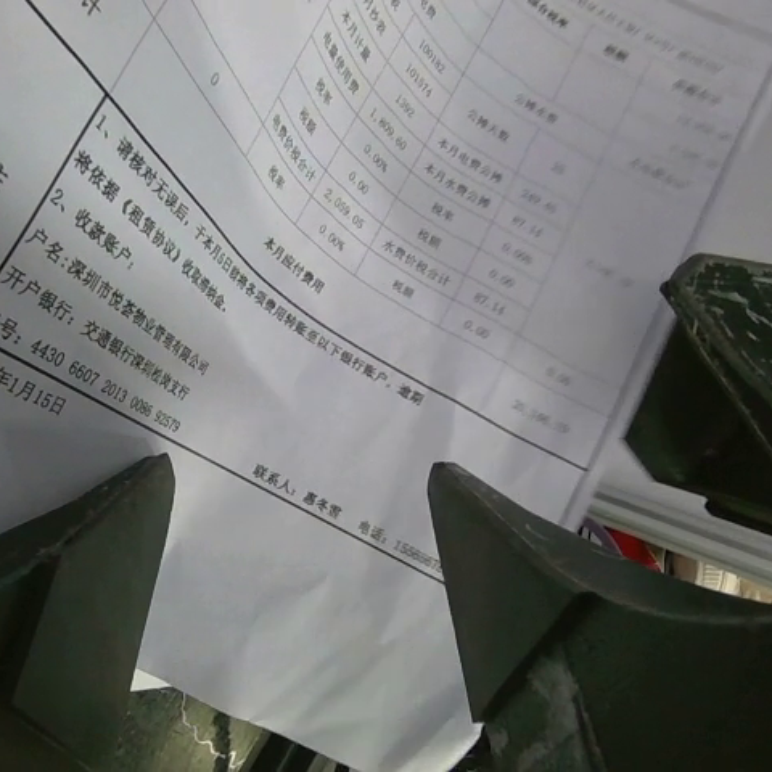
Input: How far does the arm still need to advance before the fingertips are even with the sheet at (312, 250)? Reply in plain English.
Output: Moving straight along its axis, the tool tip reaches the level of the sheet at (312, 250) after 62 mm.
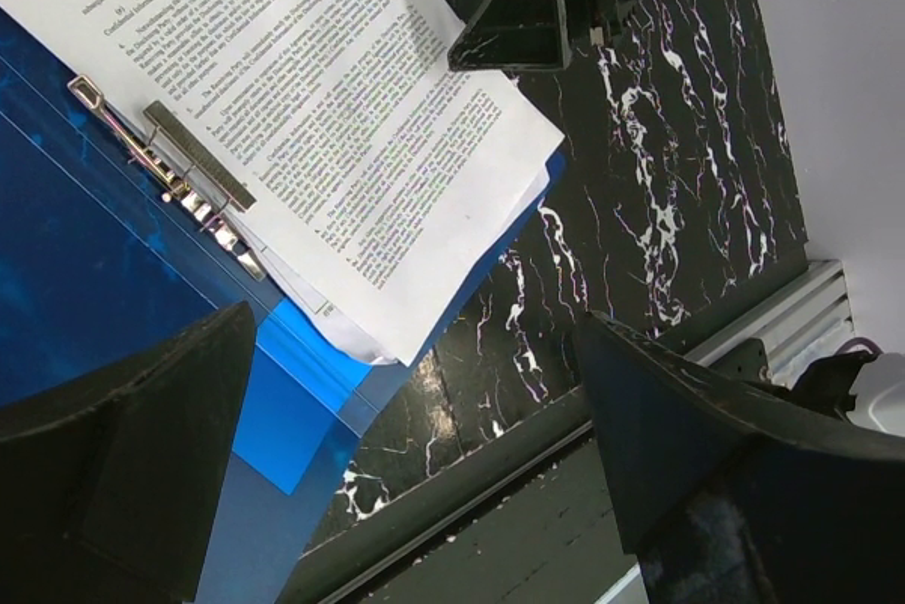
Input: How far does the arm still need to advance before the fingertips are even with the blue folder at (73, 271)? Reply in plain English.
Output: Moving straight along its axis, the tool tip reaches the level of the blue folder at (73, 271) after 90 mm.
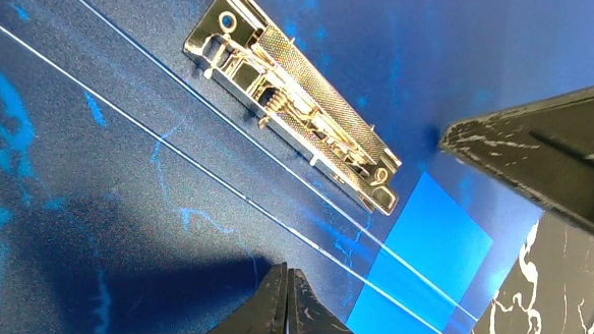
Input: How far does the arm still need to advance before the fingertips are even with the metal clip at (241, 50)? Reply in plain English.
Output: Moving straight along its axis, the tool tip reaches the level of the metal clip at (241, 50) after 48 mm.
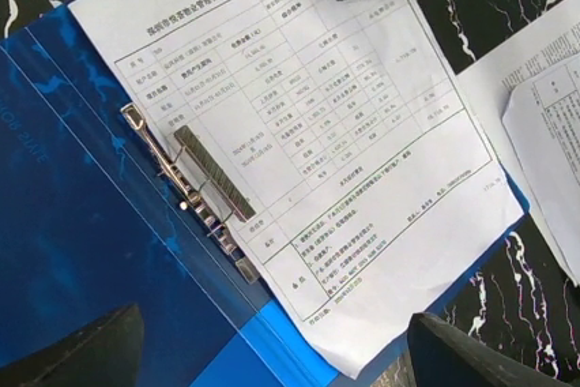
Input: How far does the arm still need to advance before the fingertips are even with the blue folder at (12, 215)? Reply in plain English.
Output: Moving straight along its axis, the tool tip reaches the level of the blue folder at (12, 215) after 126 mm.
